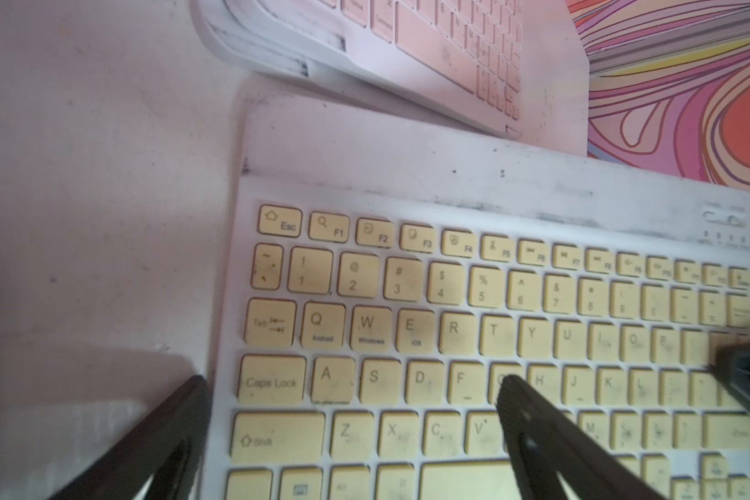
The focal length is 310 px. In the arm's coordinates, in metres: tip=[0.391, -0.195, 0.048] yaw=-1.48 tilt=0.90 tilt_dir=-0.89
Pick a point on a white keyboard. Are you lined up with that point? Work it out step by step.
White keyboard: pixel (440, 261)
Spot straight below the gripper: (332, 383)
Error right in the image ≈ 0.040 m
Error up in the image ≈ 0.035 m
Image right, in the arm's axes = (cos(yaw), sin(yaw)) = (cos(-1.48), sin(-1.48)) = (0.091, -0.996)
Image up, in the arm's axes = (-sin(yaw), cos(yaw)) = (0.996, 0.091)
Move = error right · image right + error up · image up = 0.040 · (0.091, -0.996) + 0.035 · (0.996, 0.091) = (0.038, -0.037) m
New position = tip + move = (0.391, -0.195) + (0.038, -0.037) = (0.429, -0.232) m
Length of the move = √(0.038² + (-0.037)²) = 0.053 m
Lined up (within 0.02 m)? 0.053 ≥ 0.02, so no
